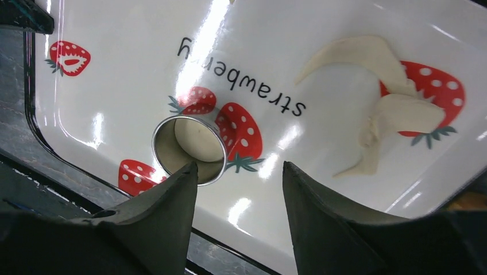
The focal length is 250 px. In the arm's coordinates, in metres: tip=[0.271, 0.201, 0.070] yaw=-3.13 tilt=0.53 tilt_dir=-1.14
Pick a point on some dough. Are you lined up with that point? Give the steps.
Dough: pixel (198, 141)
Spot straight below the gripper: (258, 130)
Gap right in the image ≈ -0.053 m
Gap up in the image ≈ -0.013 m
Image right, in the arm's axes = (cos(yaw), sin(yaw)) = (cos(-3.13), sin(-3.13)) = (-1.000, -0.012)
Image up, in the arm's axes = (-sin(yaw), cos(yaw)) = (0.012, -1.000)
Move = gap right × image right + gap up × image up = -0.053 × (-1.000, -0.012) + (-0.013) × (0.012, -1.000) = (0.053, 0.014) m
Goal = tip + move = (0.271, 0.201) + (0.053, 0.014) = (0.324, 0.215) m
Distance to move = √(0.053² + 0.014²) = 0.055 m
Lined up (within 0.02 m)? 0.055 ≥ 0.02, so no
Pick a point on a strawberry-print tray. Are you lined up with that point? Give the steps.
Strawberry-print tray: pixel (132, 54)
Spot straight below the gripper: (258, 130)
Gap right in the image ≈ -0.105 m
Gap up in the image ≈ 0.059 m
Image right, in the arm's axes = (cos(yaw), sin(yaw)) = (cos(-3.13), sin(-3.13)) = (-1.000, -0.012)
Image up, in the arm's axes = (-sin(yaw), cos(yaw)) = (0.012, -1.000)
Move = gap right × image right + gap up × image up = -0.105 × (-1.000, -0.012) + 0.059 × (0.012, -1.000) = (0.106, -0.058) m
Goal = tip + move = (0.271, 0.201) + (0.106, -0.058) = (0.377, 0.143) m
Distance to move = √(0.106² + (-0.058)²) = 0.121 m
Lined up (within 0.02 m)? 0.121 ≥ 0.02, so no
